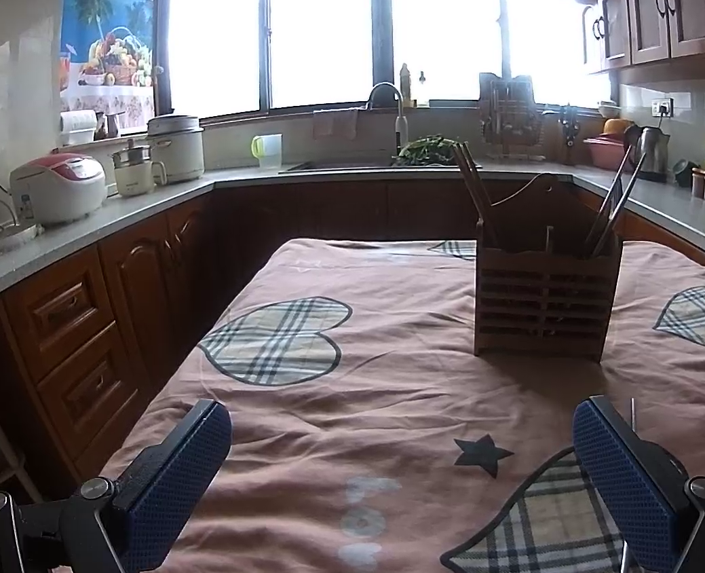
100cm — is the surface at (399, 328) closer than that to the camera? yes
Which of the two, the surface at (116, 177) or the surface at (312, 51), is further from the camera? Reply in plain English. When the surface at (116, 177) and the surface at (312, 51) are compared by camera distance, the farther is the surface at (312, 51).
depth of the surface at (494, 315)
In cm, please. Roughly is fine. Reply in plain English. The picture puts the surface at (494, 315) at a depth of 40cm.
Which object, the surface at (377, 58) or the surface at (579, 380), has more distance to the camera? Reply in plain English. Of the surface at (377, 58) and the surface at (579, 380), the one with the larger depth is the surface at (377, 58).
In three-dimensional space, how far apart are the surface at (312, 51) and the surface at (116, 177) (cm)? Roughly is fine. Reply in plain English. The vector from the surface at (312, 51) to the surface at (116, 177) has a length of 128cm.
What depth would a depth sensor at the camera report for the surface at (159, 571) (cm)? Roughly is fine. Reply in plain English. The distance between the camera and the surface at (159, 571) comes out to 20cm.
How far is the surface at (494, 315) from the surface at (377, 58) (cm)? Roughly is fine. Reply in plain English. The estimated distance from the surface at (377, 58) to the surface at (494, 315) is 203cm.
